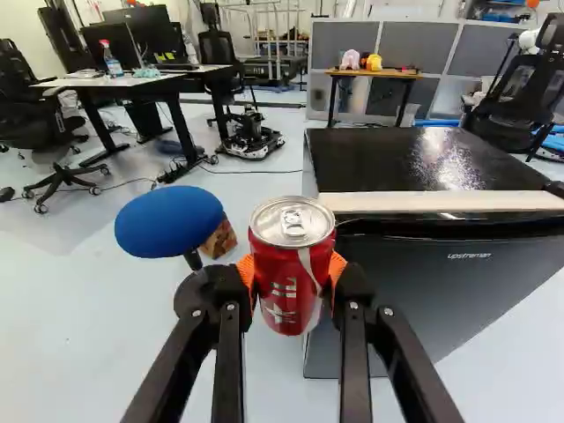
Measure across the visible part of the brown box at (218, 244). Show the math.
True size ≈ 22.7 cm
Opposite edges: (209, 257), (232, 226)
Apparent size = √((232 − 209)² + (257 − 226)²) = 39 px
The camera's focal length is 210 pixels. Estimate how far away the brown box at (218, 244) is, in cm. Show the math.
Distance = focal length × true size ÷ apparent size = 210 × 22.7 ÷ 39 = 122.2 cm
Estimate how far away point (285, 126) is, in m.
3.095
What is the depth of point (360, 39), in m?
2.527
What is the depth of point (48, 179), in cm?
183.0
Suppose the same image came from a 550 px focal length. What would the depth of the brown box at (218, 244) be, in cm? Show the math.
Distance = focal length × true size ÷ apparent size = 550 × 22.7 ÷ 39 = 320.1 cm
